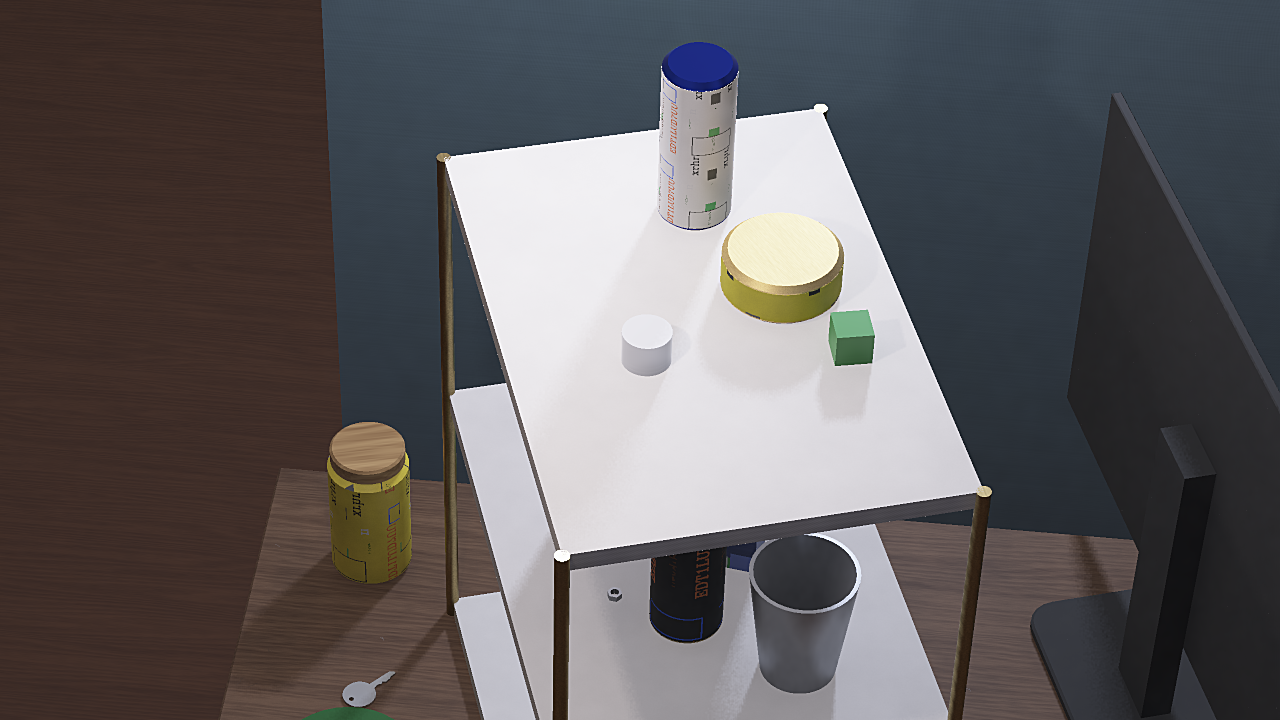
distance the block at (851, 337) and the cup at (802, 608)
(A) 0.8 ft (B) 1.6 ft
A
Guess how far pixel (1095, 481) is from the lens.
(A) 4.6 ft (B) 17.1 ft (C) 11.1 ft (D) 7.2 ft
C
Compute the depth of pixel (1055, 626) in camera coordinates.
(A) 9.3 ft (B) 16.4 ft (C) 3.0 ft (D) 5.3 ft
A
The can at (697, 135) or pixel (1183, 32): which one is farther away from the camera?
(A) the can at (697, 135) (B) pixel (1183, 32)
B
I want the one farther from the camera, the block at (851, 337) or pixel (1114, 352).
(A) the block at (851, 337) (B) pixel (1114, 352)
B
